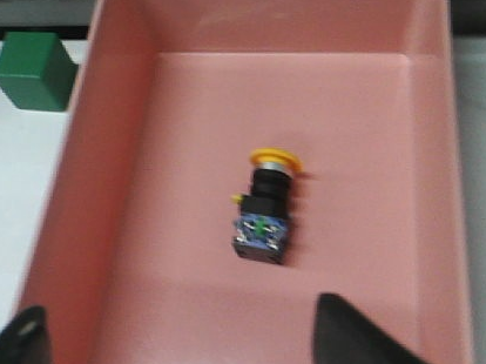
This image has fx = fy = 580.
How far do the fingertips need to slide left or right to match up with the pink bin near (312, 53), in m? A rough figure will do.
0.11 metres right

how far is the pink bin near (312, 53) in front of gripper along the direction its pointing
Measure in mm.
401 millimetres

